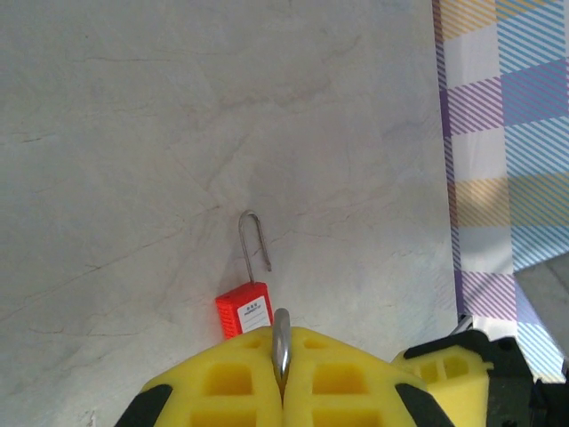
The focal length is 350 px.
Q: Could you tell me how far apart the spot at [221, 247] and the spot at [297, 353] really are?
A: roughly 0.205 m
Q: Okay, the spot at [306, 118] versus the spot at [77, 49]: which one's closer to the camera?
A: the spot at [77, 49]
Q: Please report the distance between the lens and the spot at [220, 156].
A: roughly 0.277 m
